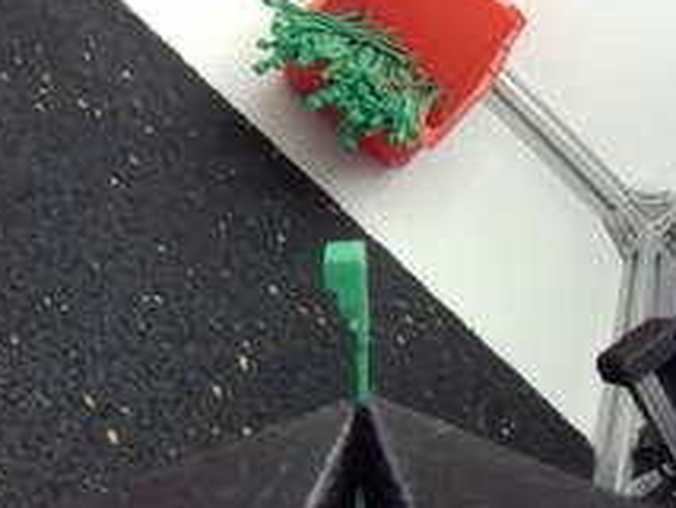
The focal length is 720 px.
**Question:** Estimate the camera's range to the red box seen at <468, 7>.
**Answer:** About 0.670 metres.

**Question:** Estimate the camera's range to the spot at <436, 293>.
**Answer:** About 0.544 metres.

**Question:** Estimate the camera's range to the spot at <80, 39>.
**Answer:** About 0.456 metres.

**Question:** Estimate the camera's range to the spot at <55, 125>.
**Answer:** About 0.402 metres.

**Question:** Estimate the camera's range to the spot at <169, 481>.
**Answer:** About 0.063 metres.

